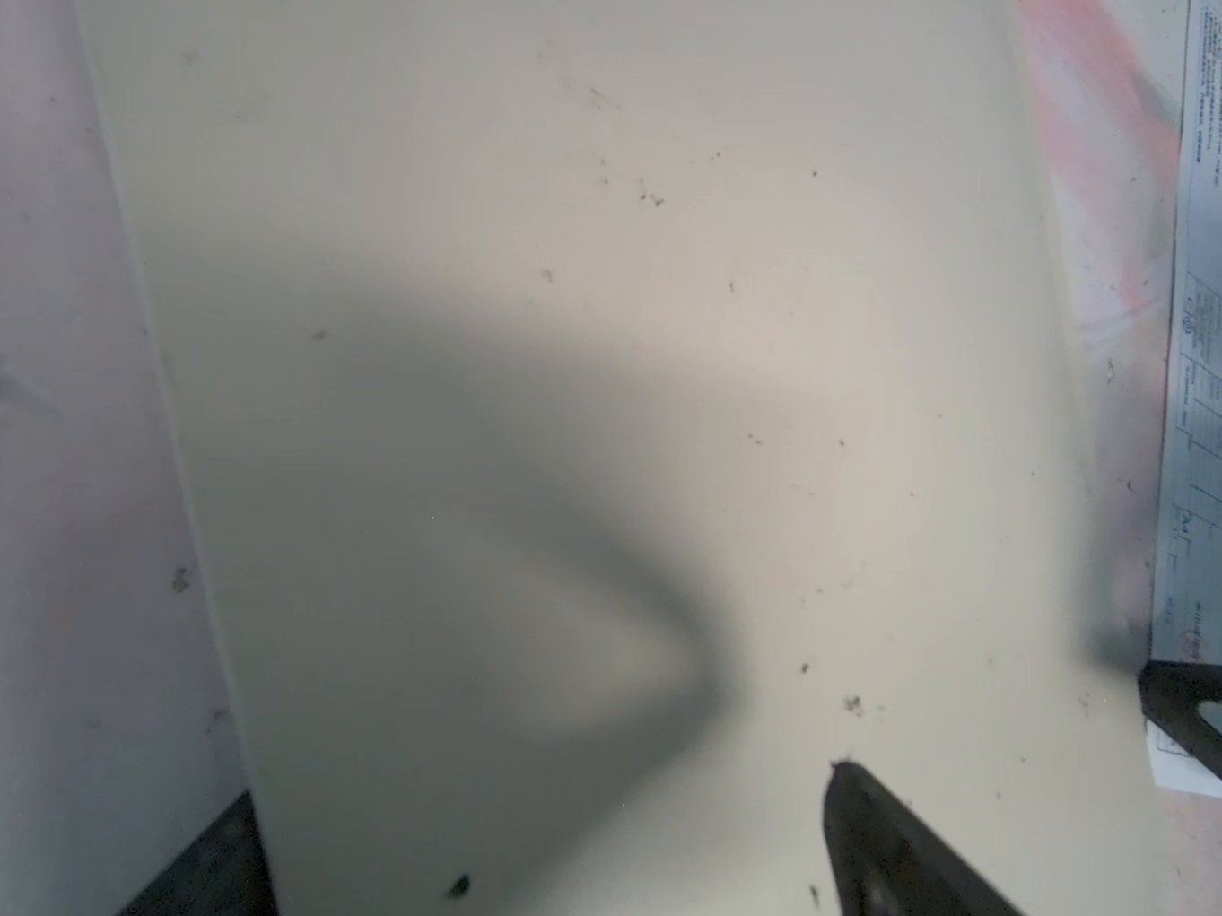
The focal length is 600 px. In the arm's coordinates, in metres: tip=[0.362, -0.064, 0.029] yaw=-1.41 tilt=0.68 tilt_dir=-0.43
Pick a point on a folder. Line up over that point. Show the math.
Folder: at (560, 229)
Going straight down, the gripper lands at: (522, 757)
Offset right in the image ≈ 0.006 m
Offset up in the image ≈ 0.089 m
Image right, in the arm's axes = (cos(yaw), sin(yaw)) = (cos(-1.41), sin(-1.41)) = (0.160, -0.987)
Image up, in the arm's axes = (-sin(yaw), cos(yaw)) = (0.987, 0.160)
Move = offset right * image right + offset up * image up = 0.006 * (0.160, -0.987) + 0.089 * (0.987, 0.160) = (0.089, 0.008) m
New position = tip + move = (0.362, -0.064) + (0.089, 0.008) = (0.451, -0.056) m
Distance to move = sqrt(0.089^2 + 0.008^2) = 0.089 m
Lined up already (within 0.02 m)? 0.089 >= 0.02, so no
